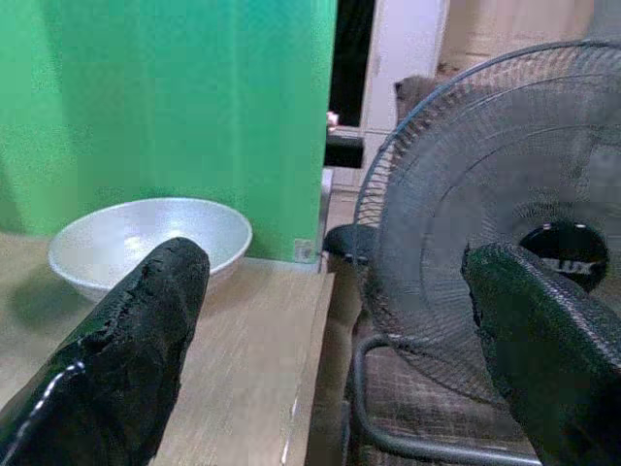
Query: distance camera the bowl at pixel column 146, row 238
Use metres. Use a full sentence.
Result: The photo places the bowl at pixel column 146, row 238 at a depth of 0.380 m.
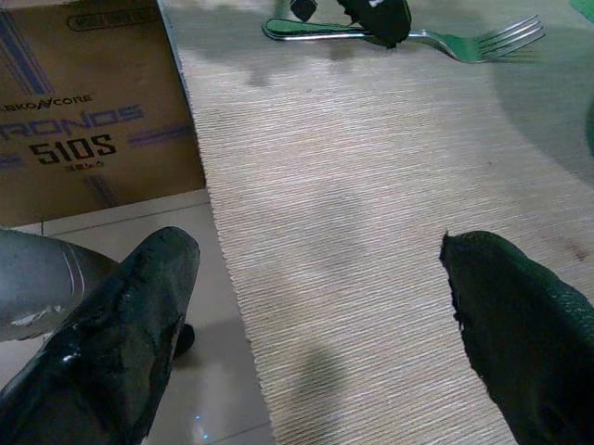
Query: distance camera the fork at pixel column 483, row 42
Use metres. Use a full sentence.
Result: The photo places the fork at pixel column 483, row 42 at a depth of 0.272 m.
